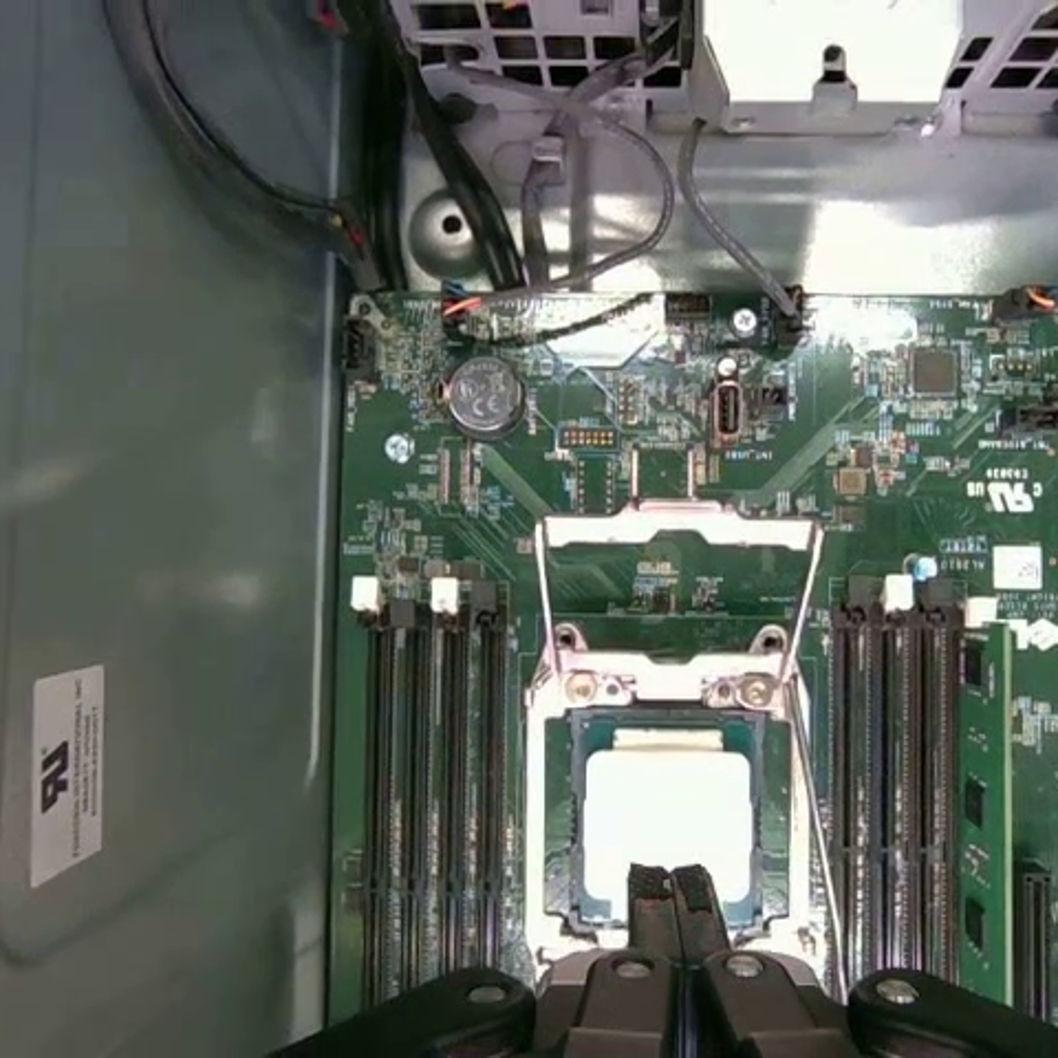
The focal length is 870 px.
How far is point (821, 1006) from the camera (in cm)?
10.0
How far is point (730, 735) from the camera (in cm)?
22.9
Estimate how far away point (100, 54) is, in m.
0.136
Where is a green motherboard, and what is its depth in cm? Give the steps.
Position in the image: (1010, 490)
Opposite edges: (828, 979), (838, 297)
Apparent size = sqrt((838 - 828)^2 + (979 - 297)^2) = 682 px
True size: about 18.4 cm
Distance = focal length * true size / apparent size = 870 * 18.4 / 682 = 23.5 cm
